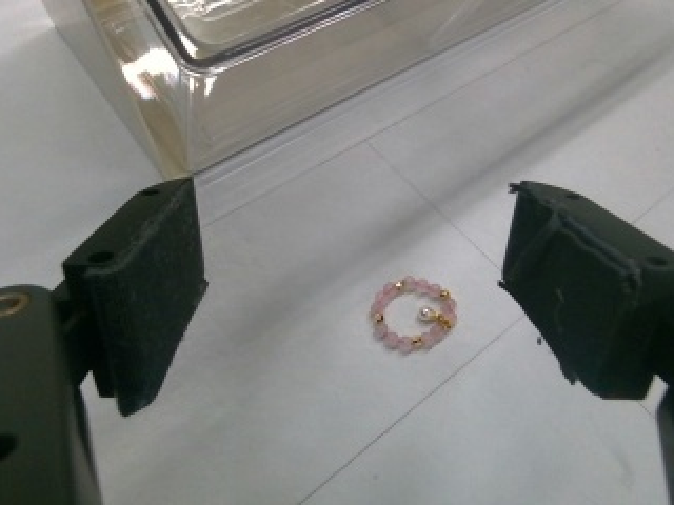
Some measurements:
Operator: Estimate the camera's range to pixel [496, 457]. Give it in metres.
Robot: 0.130m.
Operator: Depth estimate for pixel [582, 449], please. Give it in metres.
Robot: Close to 0.133m.
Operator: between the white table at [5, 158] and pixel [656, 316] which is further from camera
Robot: My answer is the white table at [5, 158].
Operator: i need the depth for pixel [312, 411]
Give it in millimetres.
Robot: 134mm.
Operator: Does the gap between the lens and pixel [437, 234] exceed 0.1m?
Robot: yep
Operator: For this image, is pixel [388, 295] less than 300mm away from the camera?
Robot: yep
